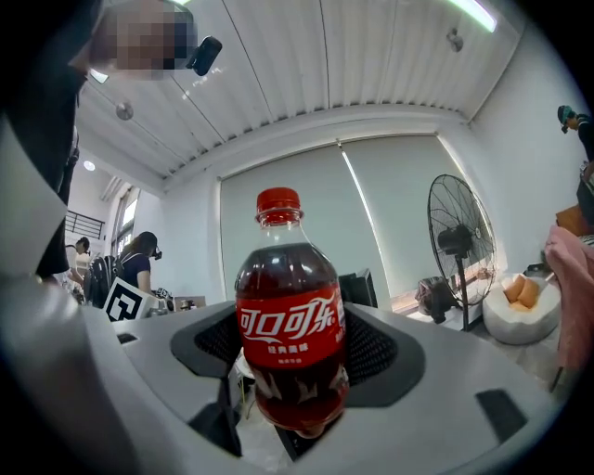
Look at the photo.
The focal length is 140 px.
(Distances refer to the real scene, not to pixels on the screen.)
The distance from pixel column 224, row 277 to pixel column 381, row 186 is 7.0 ft.
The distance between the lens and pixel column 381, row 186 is 4.7 ft.
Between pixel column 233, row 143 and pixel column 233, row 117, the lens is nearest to pixel column 233, row 117.
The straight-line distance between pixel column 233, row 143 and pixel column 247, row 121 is 1.2 ft.
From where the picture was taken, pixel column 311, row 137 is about 5.1 ft away.
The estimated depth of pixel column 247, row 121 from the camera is 4.7 ft.
